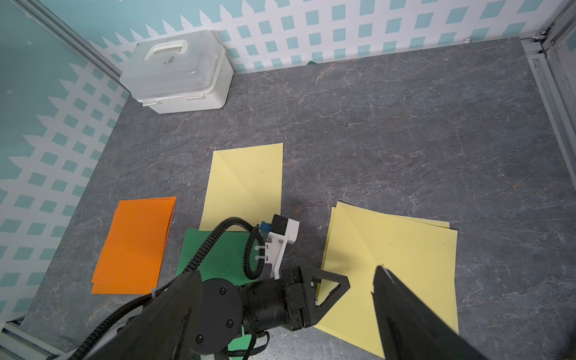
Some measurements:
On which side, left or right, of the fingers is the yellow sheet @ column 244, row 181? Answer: left
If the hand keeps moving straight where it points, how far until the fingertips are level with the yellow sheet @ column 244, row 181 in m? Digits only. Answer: 0.351
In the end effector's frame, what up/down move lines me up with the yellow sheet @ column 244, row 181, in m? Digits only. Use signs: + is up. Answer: -0.137
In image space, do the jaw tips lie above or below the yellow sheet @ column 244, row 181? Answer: below
